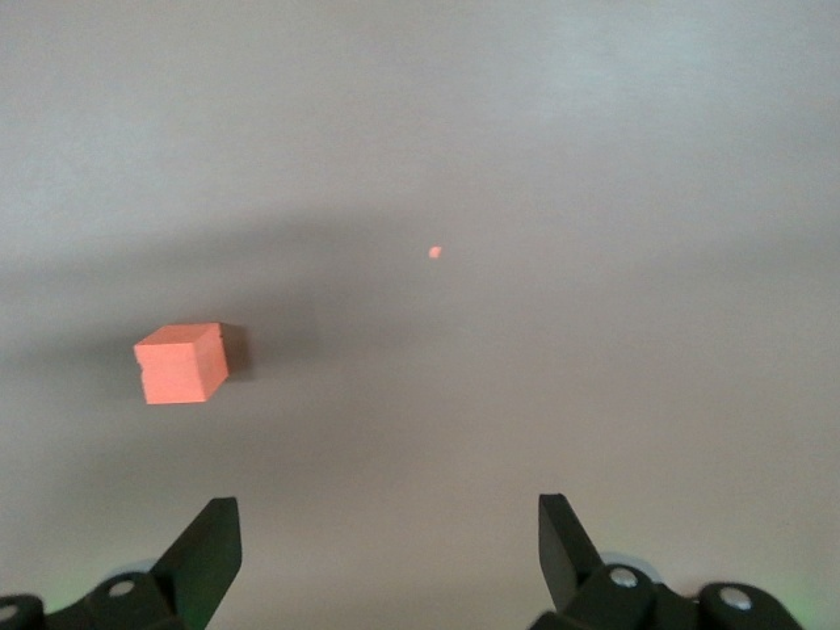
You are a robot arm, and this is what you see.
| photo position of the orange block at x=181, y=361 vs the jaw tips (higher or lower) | higher |
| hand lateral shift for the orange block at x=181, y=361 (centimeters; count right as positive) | -21.3 |
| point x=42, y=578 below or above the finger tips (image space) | below |
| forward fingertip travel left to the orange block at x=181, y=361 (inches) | 12.3 |
